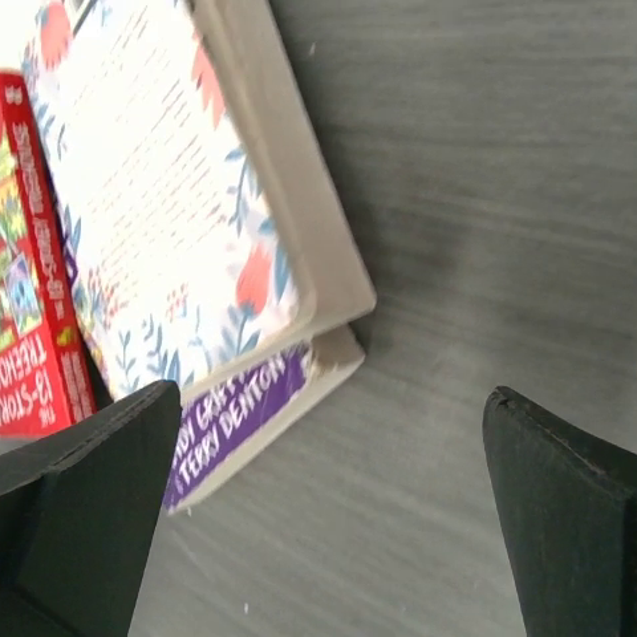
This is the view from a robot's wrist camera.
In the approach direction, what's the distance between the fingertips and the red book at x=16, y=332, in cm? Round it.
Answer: 13 cm
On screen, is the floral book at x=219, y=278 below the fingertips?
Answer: no
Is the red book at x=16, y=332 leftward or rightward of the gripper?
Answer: left
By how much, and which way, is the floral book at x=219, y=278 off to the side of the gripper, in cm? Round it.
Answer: 4 cm left
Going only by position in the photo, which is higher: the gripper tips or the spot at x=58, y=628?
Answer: the gripper tips
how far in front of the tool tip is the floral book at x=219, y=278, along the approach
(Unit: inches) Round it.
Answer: 2 in
